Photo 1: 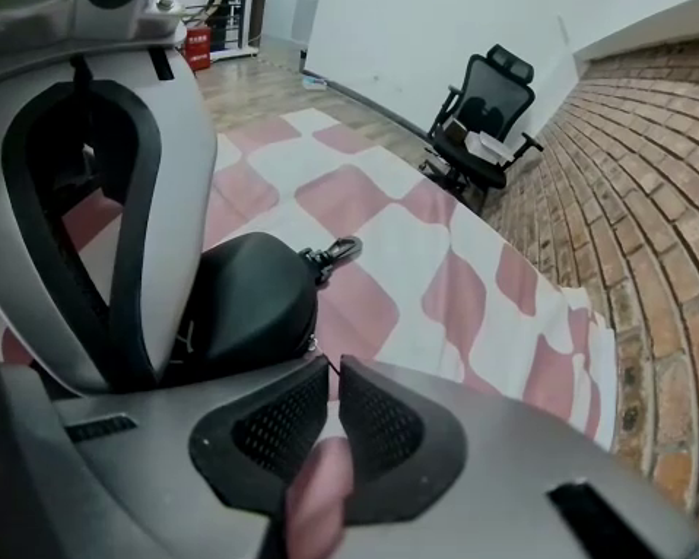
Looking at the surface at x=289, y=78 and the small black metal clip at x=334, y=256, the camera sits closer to the small black metal clip at x=334, y=256.
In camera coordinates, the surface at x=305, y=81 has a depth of 70.7 inches.
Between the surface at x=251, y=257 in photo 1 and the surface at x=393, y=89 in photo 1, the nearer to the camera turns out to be the surface at x=251, y=257 in photo 1.
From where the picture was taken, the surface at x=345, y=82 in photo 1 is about 69.5 inches away.
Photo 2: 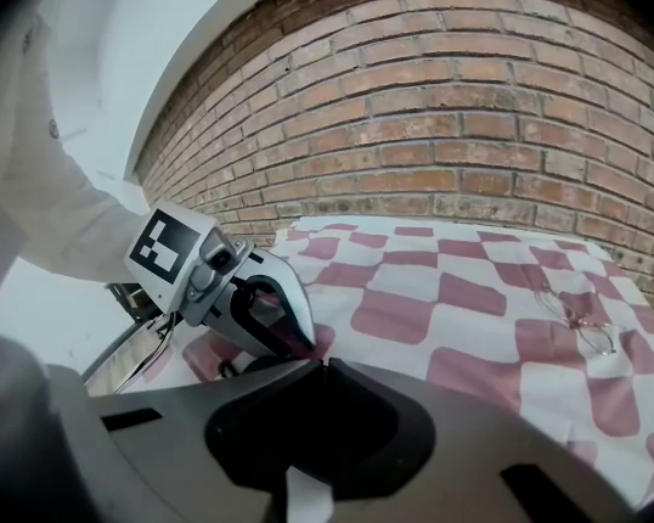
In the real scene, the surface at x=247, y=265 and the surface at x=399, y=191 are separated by 15.1 inches, point to point.
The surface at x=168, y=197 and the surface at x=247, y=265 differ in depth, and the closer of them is the surface at x=247, y=265.
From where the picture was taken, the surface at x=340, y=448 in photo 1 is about 4.3 inches away.
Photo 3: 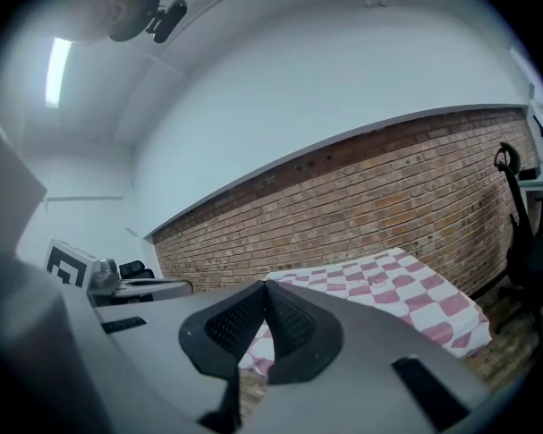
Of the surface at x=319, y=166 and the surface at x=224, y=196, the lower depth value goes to the surface at x=319, y=166.
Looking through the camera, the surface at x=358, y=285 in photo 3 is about 18.5 inches away.
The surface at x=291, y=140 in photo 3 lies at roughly 26.4 inches from the camera.
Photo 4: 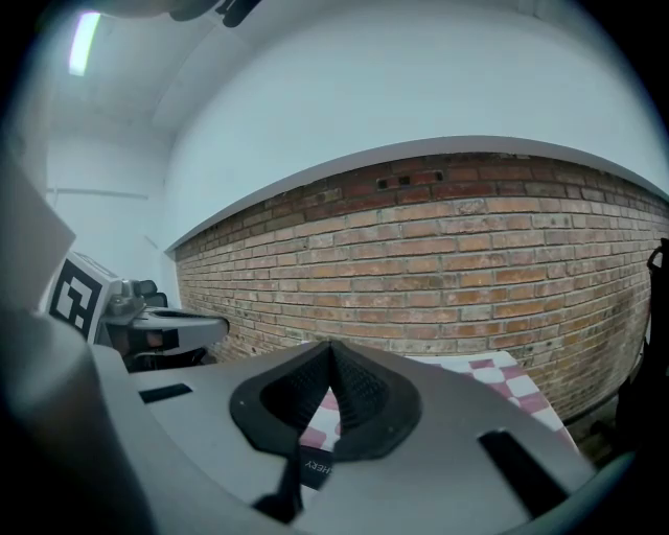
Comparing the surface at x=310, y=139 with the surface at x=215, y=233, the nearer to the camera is the surface at x=310, y=139.
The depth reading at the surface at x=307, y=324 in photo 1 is 4.1 inches.
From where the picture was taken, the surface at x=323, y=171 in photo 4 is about 19.5 inches away.
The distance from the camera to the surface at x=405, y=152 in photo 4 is 15.3 inches.
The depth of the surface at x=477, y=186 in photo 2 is 12.3 inches.
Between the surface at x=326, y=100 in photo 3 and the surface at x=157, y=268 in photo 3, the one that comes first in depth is the surface at x=326, y=100 in photo 3.
